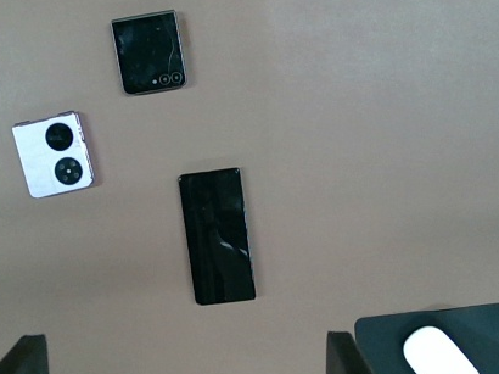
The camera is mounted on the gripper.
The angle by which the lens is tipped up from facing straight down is 11°.
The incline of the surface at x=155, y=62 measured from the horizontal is 2°.
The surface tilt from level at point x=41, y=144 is 1°.
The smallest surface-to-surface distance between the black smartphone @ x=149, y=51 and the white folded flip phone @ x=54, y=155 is 2.4 inches.
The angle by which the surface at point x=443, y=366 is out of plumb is 87°.
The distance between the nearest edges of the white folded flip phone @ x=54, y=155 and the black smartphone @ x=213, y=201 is 3.9 inches.
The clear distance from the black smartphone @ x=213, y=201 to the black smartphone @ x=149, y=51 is 3.8 inches.
